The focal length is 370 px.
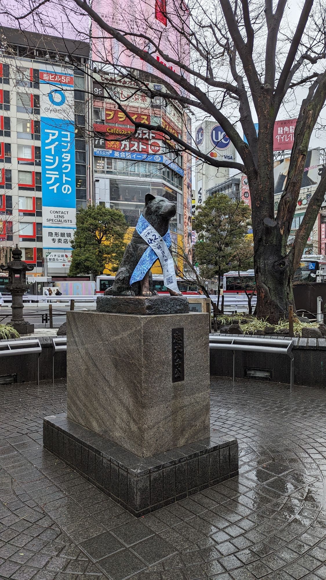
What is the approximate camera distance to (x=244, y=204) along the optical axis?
21.6 m

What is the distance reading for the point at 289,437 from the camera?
4305 mm

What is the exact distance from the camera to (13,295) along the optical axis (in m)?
13.8

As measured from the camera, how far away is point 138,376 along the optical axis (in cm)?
309

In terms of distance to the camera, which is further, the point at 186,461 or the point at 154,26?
the point at 154,26

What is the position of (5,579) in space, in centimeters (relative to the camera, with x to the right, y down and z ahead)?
(-93, 171, 220)

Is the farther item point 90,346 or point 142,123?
point 142,123

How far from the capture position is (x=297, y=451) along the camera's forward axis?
3936mm

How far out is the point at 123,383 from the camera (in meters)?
3.30

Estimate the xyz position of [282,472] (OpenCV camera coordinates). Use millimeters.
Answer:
(1121, 1711, 3477)

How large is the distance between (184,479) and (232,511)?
17.7 inches

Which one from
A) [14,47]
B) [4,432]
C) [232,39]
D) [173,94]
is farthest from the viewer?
[14,47]

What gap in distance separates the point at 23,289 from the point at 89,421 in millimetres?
10914

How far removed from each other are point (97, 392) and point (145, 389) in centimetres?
81

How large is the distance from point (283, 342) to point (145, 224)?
3940mm

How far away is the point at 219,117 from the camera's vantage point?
9664 mm

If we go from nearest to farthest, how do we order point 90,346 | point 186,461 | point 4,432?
point 186,461 < point 90,346 < point 4,432

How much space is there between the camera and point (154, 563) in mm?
2305

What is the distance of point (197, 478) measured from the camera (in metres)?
3.21

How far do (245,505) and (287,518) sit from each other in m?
0.33

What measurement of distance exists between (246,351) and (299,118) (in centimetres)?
660

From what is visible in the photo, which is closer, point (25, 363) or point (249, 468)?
point (249, 468)

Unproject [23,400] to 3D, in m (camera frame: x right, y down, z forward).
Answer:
(-2.23, 1.77, 5.91)
